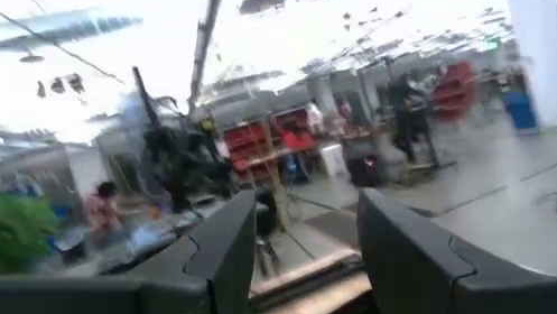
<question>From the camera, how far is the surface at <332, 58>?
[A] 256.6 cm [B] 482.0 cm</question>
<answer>B</answer>
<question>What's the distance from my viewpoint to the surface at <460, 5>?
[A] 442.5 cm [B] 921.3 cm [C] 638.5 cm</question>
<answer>A</answer>
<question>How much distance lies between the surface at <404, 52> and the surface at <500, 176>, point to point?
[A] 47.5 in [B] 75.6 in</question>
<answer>B</answer>
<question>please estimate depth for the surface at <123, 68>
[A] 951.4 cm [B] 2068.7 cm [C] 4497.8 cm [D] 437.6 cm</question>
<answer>D</answer>
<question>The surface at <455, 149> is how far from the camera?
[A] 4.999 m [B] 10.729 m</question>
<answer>A</answer>
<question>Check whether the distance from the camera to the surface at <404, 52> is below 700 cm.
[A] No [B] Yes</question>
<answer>B</answer>
